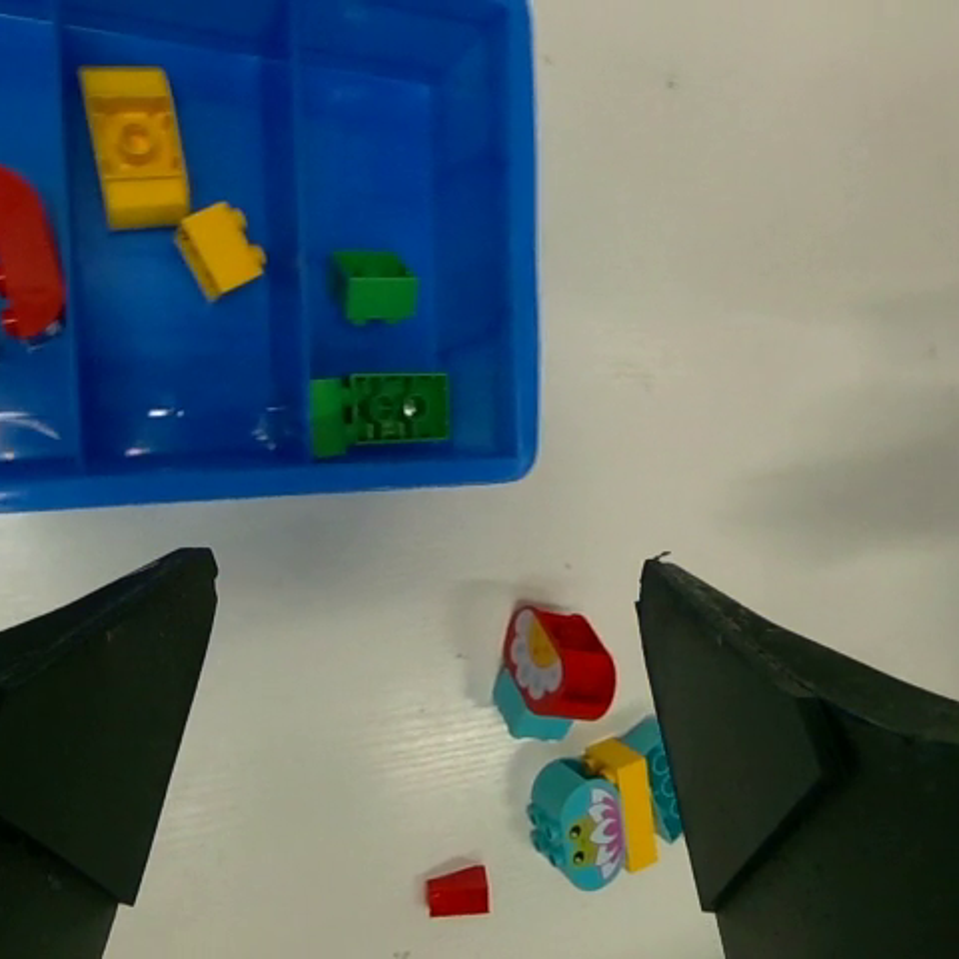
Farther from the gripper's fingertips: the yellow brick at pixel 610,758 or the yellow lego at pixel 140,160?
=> The yellow brick
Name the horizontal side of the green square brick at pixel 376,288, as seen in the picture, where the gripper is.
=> Right
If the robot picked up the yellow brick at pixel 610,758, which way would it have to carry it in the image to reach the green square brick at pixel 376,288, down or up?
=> Up
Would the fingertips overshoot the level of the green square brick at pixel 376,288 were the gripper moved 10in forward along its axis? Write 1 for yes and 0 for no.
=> 1
